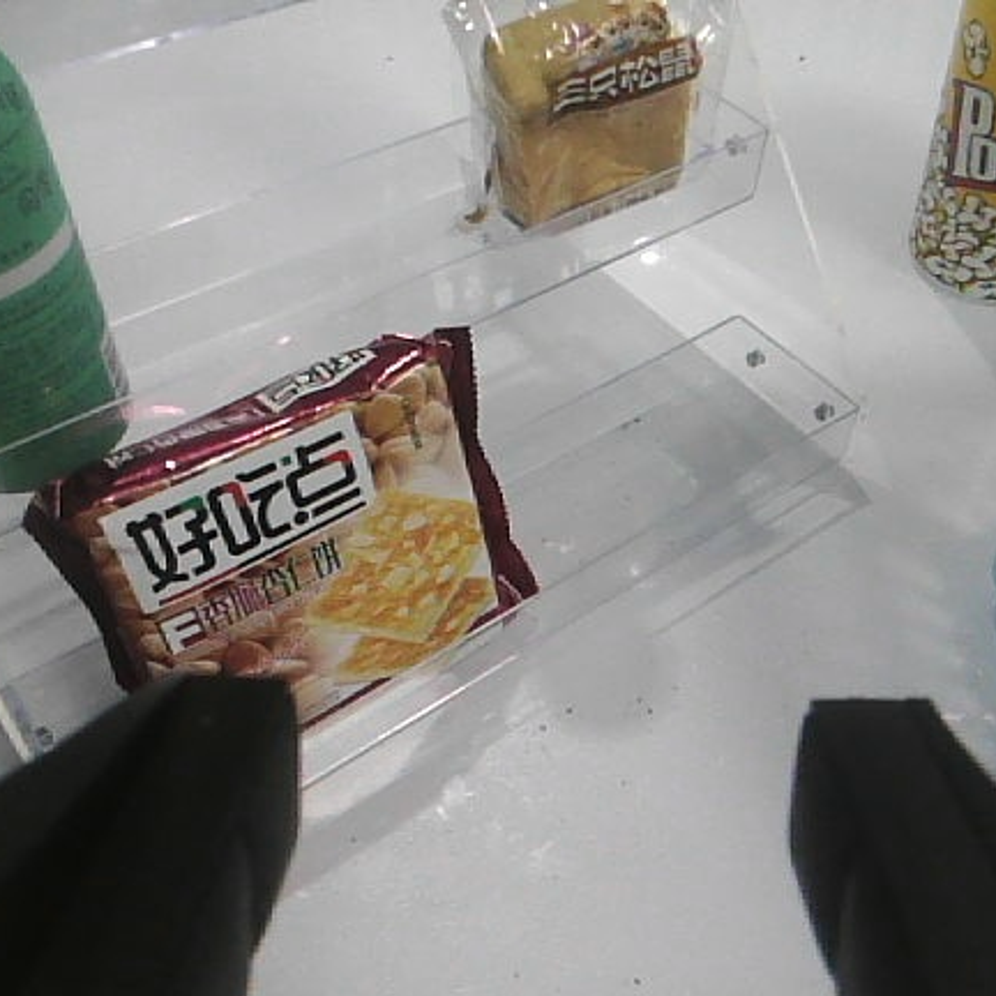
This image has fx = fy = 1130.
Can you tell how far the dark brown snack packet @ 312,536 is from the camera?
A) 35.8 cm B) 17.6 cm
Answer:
A) 35.8 cm
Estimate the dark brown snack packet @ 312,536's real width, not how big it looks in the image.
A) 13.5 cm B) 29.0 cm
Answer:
A) 13.5 cm
